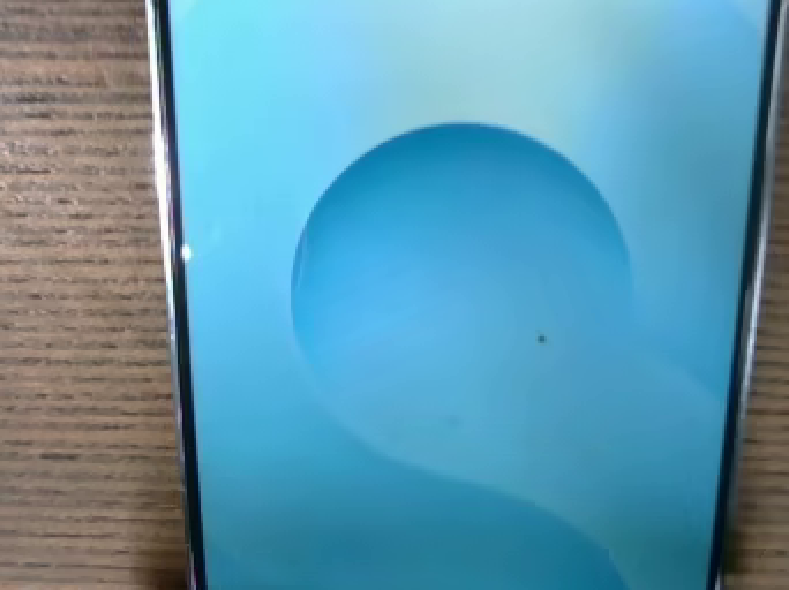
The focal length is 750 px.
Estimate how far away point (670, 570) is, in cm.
10.1
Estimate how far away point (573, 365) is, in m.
0.094
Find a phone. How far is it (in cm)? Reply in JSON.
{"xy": [464, 134], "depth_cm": 8.8}
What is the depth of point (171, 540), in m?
0.107
